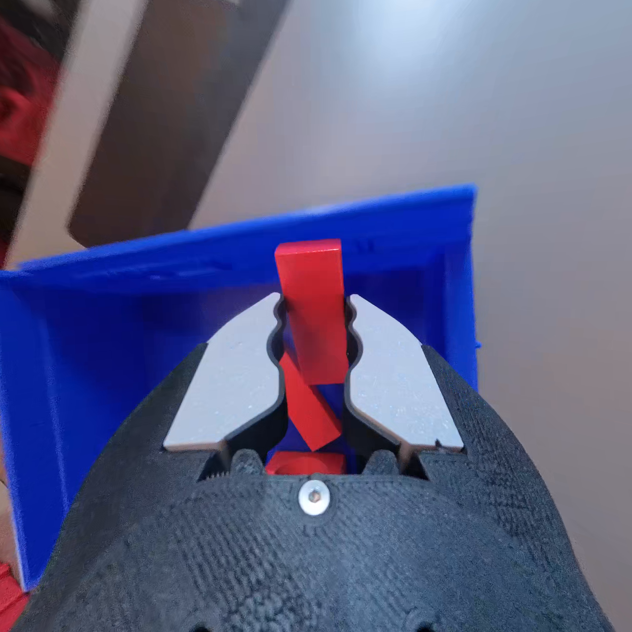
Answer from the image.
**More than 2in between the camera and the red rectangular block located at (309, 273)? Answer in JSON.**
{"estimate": true}

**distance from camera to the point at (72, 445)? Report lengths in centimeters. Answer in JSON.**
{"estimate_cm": 20.5}

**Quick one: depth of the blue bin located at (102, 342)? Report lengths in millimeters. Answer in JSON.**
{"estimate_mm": 229}

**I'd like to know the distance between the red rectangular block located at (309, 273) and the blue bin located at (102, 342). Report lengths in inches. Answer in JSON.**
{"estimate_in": 8.5}

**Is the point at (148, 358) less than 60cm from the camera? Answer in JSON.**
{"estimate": true}

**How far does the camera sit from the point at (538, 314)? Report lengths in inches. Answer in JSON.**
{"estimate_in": 7.2}

